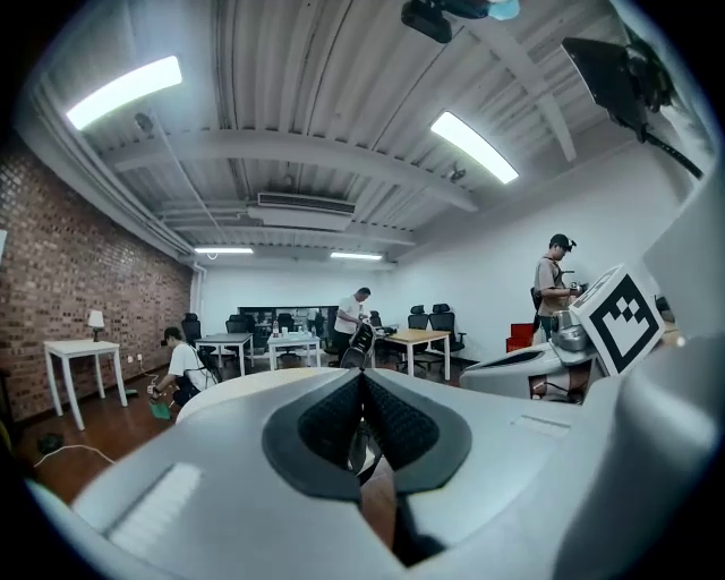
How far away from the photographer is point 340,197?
8.442ft

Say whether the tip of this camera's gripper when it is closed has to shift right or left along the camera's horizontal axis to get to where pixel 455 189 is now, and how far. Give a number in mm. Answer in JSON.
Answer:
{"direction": "right", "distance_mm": 1425}

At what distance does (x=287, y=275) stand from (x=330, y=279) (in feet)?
3.99

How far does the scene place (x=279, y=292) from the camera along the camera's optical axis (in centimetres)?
432.3

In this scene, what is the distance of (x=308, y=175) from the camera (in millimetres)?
1998

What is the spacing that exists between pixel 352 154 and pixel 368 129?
316 millimetres

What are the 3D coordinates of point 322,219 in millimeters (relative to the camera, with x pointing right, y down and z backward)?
(-620, -1048, -2562)

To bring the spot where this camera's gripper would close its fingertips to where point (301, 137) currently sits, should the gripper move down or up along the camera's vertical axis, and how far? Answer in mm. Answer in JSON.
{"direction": "up", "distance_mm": 1556}

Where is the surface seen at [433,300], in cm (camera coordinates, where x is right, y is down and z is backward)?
(158.0, 34.5, -356.1)

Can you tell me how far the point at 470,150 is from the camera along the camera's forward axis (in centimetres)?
102.7

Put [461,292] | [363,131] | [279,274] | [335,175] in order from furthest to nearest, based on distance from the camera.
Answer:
[279,274]
[461,292]
[335,175]
[363,131]

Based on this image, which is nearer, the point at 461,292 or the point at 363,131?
the point at 363,131

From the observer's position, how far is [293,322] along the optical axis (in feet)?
14.46

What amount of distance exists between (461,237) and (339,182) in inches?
92.17

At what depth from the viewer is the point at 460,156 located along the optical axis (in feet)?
5.50

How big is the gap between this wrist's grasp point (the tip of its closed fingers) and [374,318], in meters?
3.91

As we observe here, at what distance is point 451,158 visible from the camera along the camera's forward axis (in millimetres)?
1725

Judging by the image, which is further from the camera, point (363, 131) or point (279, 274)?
point (279, 274)

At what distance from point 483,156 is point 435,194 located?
1007mm

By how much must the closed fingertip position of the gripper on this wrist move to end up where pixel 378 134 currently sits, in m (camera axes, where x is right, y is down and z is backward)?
(0.179, -1.666, -1.347)

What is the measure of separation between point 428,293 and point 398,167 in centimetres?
272.1

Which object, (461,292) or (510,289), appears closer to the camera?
(510,289)

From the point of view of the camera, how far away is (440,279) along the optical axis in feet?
11.13

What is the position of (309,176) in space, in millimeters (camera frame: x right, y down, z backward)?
(-699, -1482, -2027)

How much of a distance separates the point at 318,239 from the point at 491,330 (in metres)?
4.09

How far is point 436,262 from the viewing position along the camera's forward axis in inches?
136.30

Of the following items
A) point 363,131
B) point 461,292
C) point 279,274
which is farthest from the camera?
point 279,274
